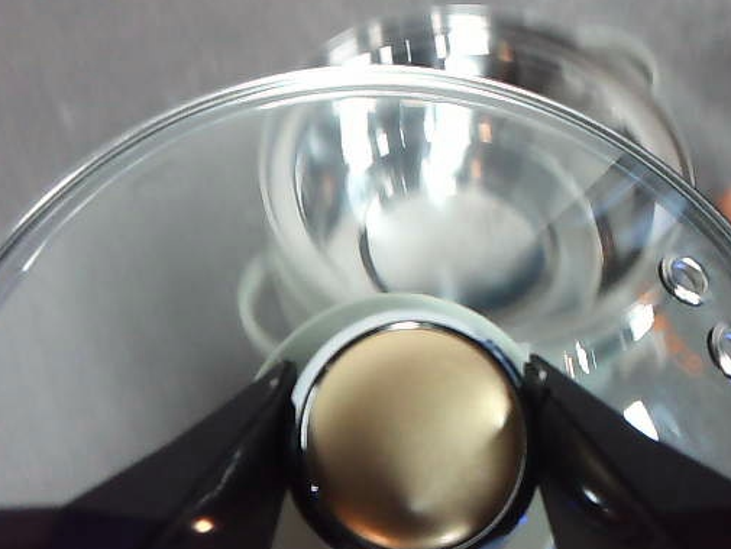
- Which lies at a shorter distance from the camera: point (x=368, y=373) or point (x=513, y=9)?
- Point (x=368, y=373)
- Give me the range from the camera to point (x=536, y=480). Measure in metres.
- 0.114 m
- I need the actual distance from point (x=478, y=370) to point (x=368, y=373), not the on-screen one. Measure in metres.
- 0.018 m
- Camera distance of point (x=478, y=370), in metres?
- 0.110 m
